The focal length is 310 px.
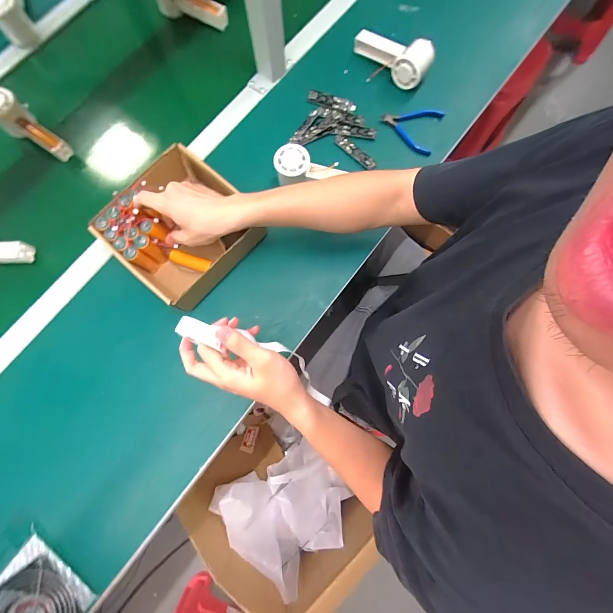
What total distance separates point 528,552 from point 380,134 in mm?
621

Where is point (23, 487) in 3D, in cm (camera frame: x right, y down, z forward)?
(-43.7, 28.0, 48.2)

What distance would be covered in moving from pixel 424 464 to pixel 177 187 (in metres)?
0.433

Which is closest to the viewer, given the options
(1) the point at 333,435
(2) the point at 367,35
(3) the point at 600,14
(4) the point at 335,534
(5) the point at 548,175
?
(5) the point at 548,175

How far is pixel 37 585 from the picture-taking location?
42.0 centimetres

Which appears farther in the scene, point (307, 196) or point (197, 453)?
point (197, 453)

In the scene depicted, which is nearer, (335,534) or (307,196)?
(307,196)

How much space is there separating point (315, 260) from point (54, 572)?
1.968 ft

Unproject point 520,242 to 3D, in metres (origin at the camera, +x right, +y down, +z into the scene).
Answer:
(0.170, -0.051, 0.248)

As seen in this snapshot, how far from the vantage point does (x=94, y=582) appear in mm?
452

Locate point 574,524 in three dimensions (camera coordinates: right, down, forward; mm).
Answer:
(140, 114, 163)

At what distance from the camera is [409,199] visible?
404mm

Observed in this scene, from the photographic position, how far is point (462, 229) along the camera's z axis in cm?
36.7

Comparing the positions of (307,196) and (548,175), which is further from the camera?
(307,196)

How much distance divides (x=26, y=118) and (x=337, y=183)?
0.577 metres

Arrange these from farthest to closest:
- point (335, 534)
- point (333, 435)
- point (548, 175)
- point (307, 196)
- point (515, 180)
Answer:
1. point (335, 534)
2. point (307, 196)
3. point (333, 435)
4. point (515, 180)
5. point (548, 175)

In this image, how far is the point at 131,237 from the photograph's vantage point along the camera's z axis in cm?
47.0

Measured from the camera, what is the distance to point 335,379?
0.653 metres

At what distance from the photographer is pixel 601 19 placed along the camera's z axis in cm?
133.2

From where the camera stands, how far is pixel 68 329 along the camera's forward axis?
538mm

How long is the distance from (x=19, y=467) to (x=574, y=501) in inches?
27.29

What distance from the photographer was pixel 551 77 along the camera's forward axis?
156.8cm

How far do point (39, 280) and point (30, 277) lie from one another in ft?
0.054
